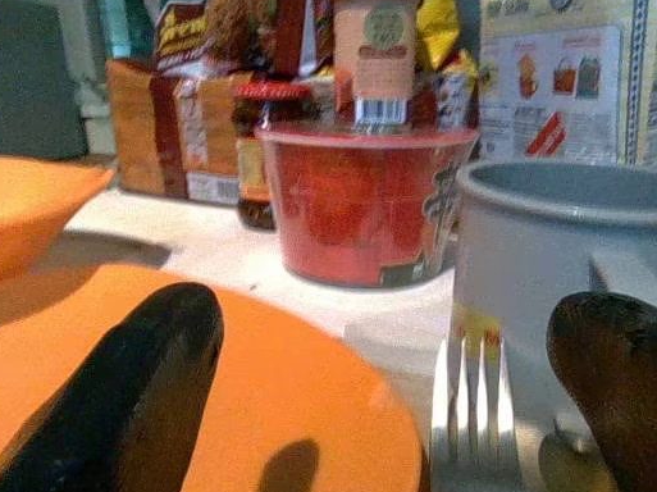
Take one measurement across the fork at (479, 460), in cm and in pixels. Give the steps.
Physical size ≈ 2.5 cm
Opposite edges: (430, 469), (517, 455)
Apparent size = √((517 - 430)² + (469 - 455)²) = 88 px
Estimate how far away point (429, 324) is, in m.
0.25
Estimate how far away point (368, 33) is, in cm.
28.3
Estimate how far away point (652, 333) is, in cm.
7.4
